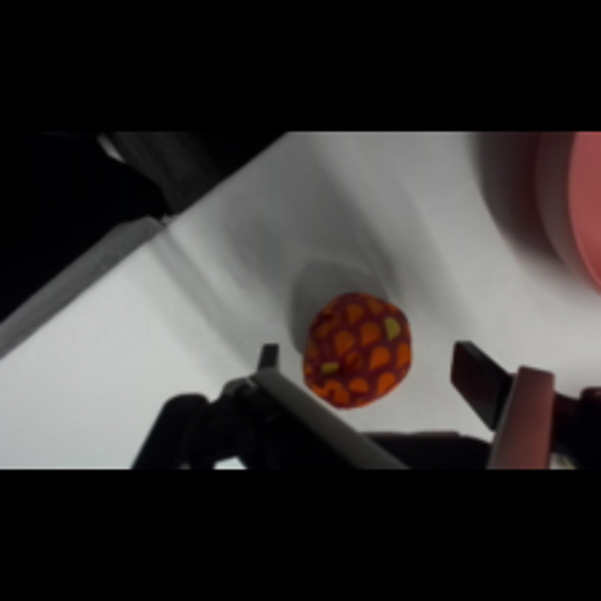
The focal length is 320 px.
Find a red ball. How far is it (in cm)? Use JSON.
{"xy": [358, 350], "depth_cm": 17.4}
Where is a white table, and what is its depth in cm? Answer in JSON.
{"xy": [202, 309], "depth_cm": 22.3}
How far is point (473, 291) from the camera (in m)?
0.209
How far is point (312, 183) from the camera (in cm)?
19.5
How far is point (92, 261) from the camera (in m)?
0.572
